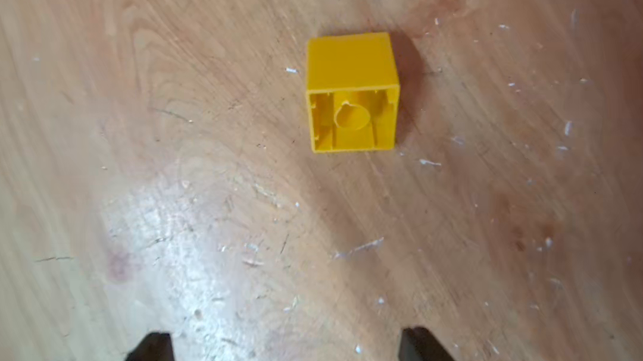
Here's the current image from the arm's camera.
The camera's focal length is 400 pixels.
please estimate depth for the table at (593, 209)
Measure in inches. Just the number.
6.1
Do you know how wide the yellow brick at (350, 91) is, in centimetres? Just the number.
3.2
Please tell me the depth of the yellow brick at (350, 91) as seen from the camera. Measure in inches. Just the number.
5.4
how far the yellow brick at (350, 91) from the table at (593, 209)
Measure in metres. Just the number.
0.107
